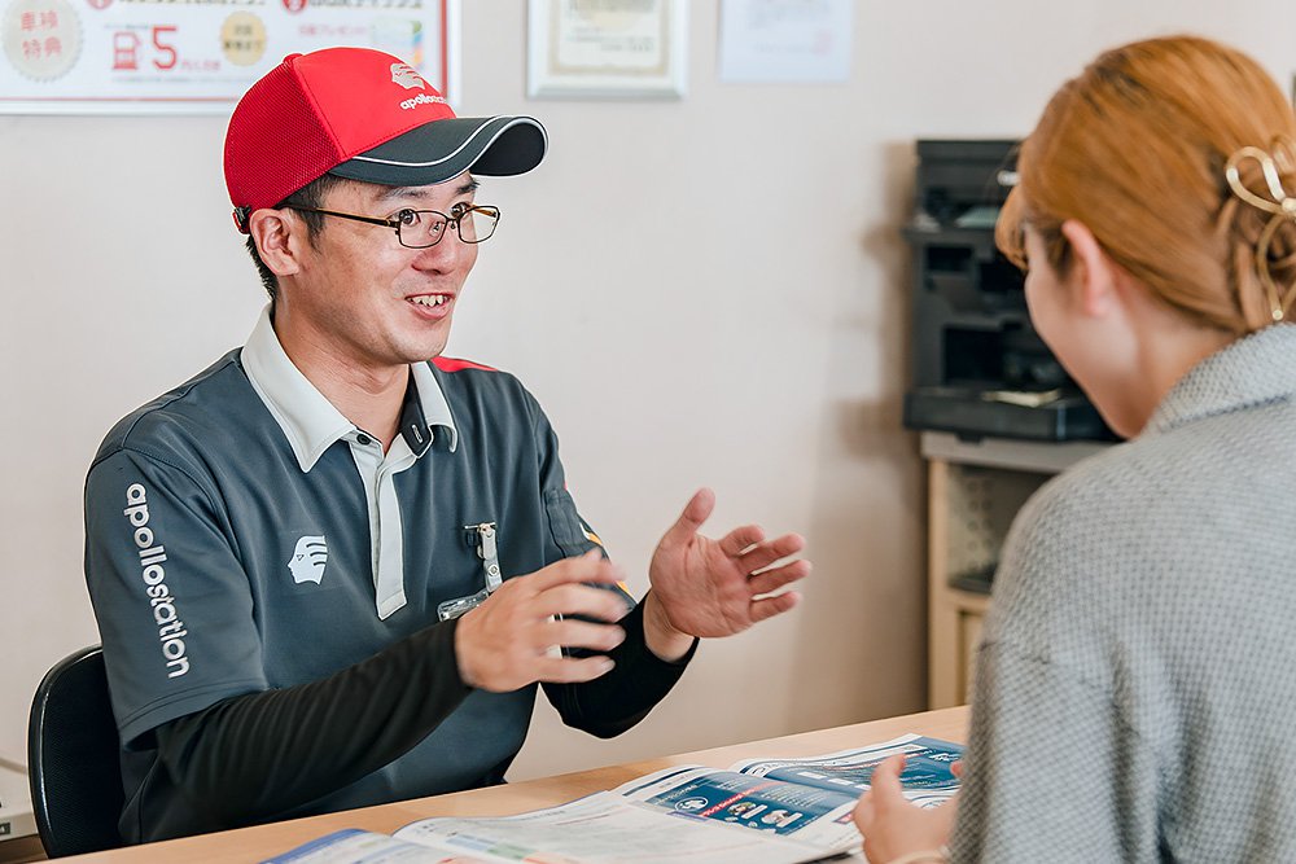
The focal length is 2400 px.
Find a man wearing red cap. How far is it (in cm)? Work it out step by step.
Position in the image: (371, 501)
Edges: (364, 55), (371, 799)
Size in the image = √((371 − 364)² + (799 − 55)²) = 744 px
Physical size ≈ 58.7 cm
Distance from the camera = focal length × physical size ÷ size in the image = 2400 × 58.7 ÷ 744 = 189.4 cm
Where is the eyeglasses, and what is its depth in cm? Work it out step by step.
Position in the image: (430, 224)
Edges: (290, 206), (495, 224)
Size in the image = √((495 − 290)² + (224 − 206)²) = 206 px
Physical size ≈ 16.7 cm
Distance from the camera = focal length × physical size ÷ size in the image = 2400 × 16.7 ÷ 206 = 194.6 cm
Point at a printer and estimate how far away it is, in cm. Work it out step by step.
Position in the image: (979, 311)
Edges: (940, 140), (1010, 435)
Size in the image = √((1010 − 940)² + (435 − 140)²) = 303 px
Physical size ≈ 36.9 cm
Distance from the camera = focal length × physical size ÷ size in the image = 2400 × 36.9 ÷ 303 = 292.3 cm
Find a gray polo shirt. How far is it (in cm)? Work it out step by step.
Position in the image: (311, 547)
Edges: (90, 586), (572, 500)
Size in the image = √((572 − 90)² + (586 − 500)²) = 490 px
Physical size ≈ 38.2 cm
Distance from the camera = focal length × physical size ÷ size in the image = 2400 × 38.2 ÷ 490 = 187.1 cm
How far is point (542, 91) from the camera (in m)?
2.67
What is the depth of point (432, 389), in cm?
199.3
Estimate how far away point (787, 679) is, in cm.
301.9
